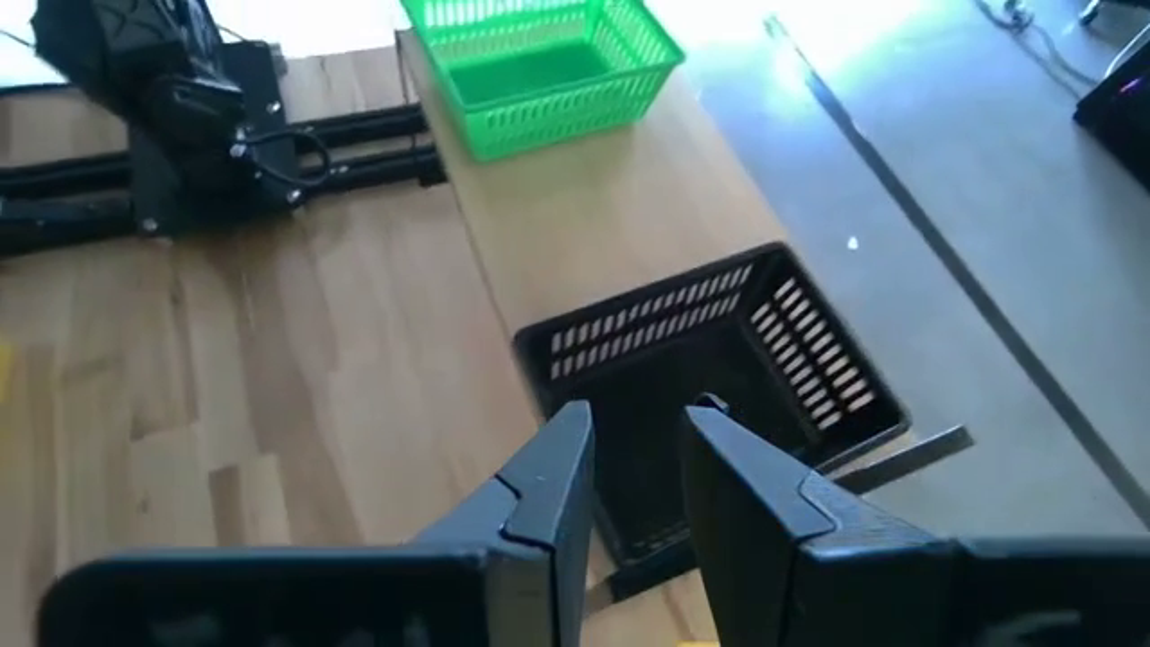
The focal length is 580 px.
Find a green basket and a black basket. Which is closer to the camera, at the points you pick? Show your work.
Green basket: pixel (552, 69), depth ~ 43.7 cm
Black basket: pixel (728, 331), depth ~ 34.4 cm
Compare the depths: 34.4 < 43.7
Closer to the camera: black basket
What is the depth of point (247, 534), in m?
0.384
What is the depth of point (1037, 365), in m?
1.635
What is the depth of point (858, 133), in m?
2.024
